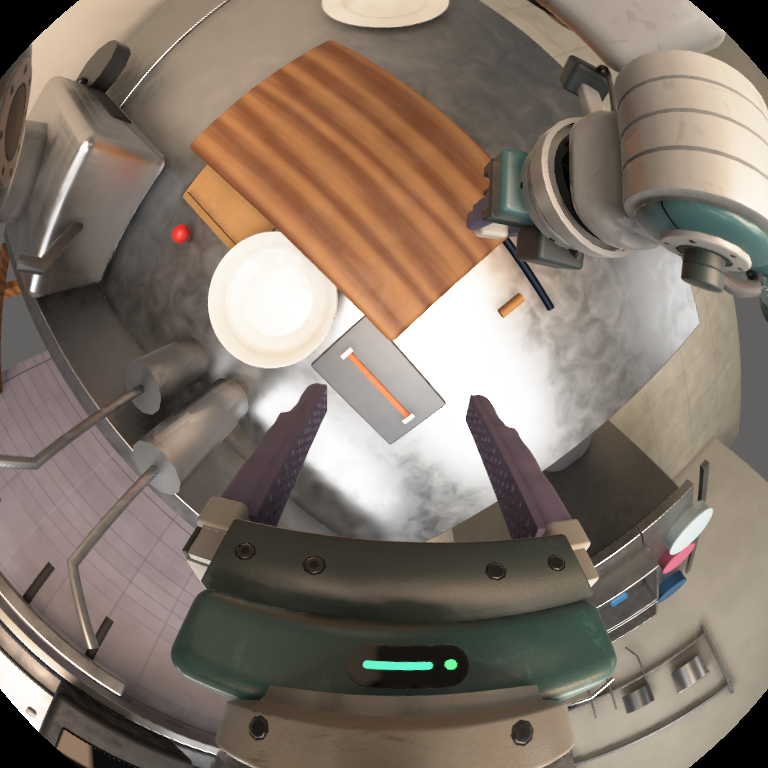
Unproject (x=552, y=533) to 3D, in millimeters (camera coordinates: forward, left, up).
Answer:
(68, -49, -43)

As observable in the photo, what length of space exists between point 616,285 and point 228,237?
74.3 cm

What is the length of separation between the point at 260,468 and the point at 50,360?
220.9 cm

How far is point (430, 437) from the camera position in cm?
57.7

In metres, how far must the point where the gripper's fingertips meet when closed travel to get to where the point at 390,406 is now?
0.375

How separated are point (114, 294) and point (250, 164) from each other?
48.1cm

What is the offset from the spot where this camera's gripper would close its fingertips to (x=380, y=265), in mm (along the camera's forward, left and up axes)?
(233, 13, 181)

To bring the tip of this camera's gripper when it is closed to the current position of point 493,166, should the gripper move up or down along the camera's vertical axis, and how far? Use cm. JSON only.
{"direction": "up", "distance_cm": 13.3}

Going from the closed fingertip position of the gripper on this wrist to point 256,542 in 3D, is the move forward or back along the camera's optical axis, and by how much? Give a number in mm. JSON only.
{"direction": "back", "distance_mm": 115}

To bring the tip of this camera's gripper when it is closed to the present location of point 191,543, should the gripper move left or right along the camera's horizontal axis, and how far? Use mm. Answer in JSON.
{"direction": "left", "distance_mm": 57}

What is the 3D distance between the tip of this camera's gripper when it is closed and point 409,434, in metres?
0.420

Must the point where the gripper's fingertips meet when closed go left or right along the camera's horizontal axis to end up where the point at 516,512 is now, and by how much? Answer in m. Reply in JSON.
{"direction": "right", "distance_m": 0.037}

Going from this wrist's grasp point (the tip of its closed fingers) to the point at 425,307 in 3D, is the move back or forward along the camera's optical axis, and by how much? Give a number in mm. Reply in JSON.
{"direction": "forward", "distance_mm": 254}

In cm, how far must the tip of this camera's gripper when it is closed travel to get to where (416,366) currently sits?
36.2

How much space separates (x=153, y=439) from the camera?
0.324 meters

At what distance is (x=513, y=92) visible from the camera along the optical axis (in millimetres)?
314

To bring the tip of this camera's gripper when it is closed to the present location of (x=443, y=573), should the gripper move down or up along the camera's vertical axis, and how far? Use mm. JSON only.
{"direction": "down", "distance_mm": 27}

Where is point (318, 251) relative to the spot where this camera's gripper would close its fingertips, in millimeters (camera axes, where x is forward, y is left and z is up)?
(222, 102, 202)

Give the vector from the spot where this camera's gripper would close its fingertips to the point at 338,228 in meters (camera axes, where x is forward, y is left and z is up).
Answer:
(0.215, 0.074, 0.235)

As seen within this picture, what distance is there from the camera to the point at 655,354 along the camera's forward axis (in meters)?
0.483
